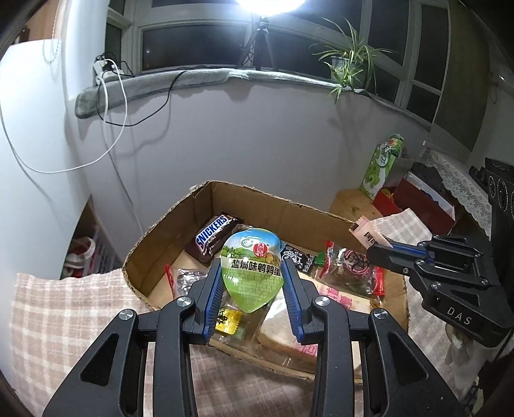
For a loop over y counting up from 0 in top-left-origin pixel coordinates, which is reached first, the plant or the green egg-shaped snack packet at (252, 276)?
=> The plant.
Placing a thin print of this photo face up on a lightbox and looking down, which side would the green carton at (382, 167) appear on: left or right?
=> Right.
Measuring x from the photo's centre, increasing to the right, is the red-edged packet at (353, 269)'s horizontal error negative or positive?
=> Positive.
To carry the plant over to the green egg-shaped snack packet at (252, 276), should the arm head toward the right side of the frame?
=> No.
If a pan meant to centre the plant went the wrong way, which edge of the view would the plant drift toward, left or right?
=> Right.
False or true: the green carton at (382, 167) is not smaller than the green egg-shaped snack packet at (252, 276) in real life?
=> True.
